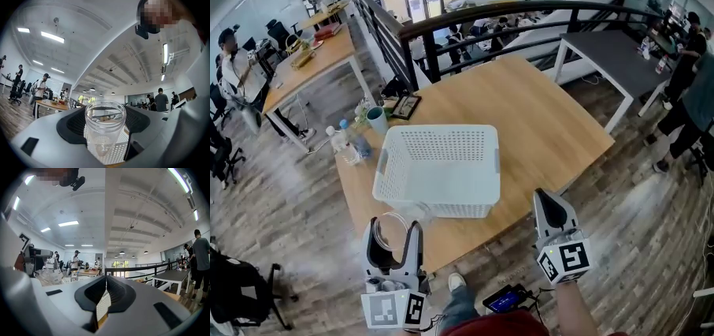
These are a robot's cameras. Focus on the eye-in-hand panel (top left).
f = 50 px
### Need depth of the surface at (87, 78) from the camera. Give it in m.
5.96

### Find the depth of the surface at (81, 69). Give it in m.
4.38

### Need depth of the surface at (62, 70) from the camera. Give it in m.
4.44

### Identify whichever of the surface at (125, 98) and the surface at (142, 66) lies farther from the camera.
surface at (125, 98)

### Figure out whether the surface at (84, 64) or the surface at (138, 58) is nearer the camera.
surface at (138, 58)

